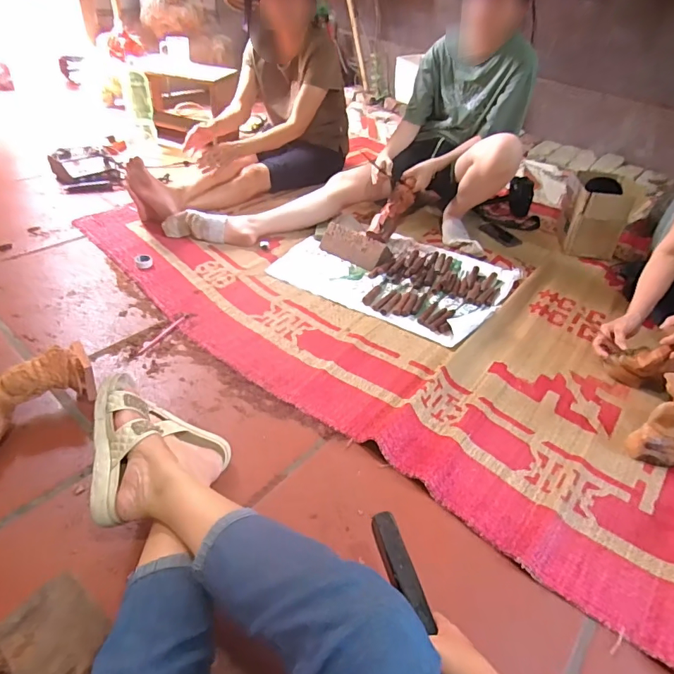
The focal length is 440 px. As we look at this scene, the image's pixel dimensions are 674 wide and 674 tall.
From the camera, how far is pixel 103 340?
3.352 feet

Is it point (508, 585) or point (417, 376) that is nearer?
point (508, 585)

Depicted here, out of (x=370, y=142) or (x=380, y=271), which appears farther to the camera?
(x=370, y=142)

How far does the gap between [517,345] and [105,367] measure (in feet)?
3.249

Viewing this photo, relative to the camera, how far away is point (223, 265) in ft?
4.253

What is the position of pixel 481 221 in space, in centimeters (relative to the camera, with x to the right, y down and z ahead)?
(55.2, -44.2, 168.5)

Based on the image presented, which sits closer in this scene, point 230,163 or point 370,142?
point 230,163

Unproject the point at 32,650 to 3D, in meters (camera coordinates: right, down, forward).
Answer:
(-0.348, 0.359, 0.506)

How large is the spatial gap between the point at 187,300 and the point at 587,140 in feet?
6.502

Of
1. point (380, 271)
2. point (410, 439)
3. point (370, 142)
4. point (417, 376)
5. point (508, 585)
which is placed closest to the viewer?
point (508, 585)

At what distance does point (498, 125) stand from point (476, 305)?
654 mm

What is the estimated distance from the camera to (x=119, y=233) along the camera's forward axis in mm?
1367

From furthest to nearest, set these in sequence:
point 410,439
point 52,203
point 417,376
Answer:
1. point 52,203
2. point 417,376
3. point 410,439

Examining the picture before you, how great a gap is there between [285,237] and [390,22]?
169.5 cm

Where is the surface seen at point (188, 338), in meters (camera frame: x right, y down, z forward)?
(-0.355, 0.003, 1.057)

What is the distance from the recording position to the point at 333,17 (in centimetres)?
230.3

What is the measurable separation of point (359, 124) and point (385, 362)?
168.0 cm

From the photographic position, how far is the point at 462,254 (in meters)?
1.461

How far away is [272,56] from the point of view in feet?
5.148

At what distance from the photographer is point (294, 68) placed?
5.133ft

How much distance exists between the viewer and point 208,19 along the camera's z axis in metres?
2.300

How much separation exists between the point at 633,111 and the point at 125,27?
2.268 meters

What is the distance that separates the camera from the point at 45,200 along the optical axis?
1.500 metres
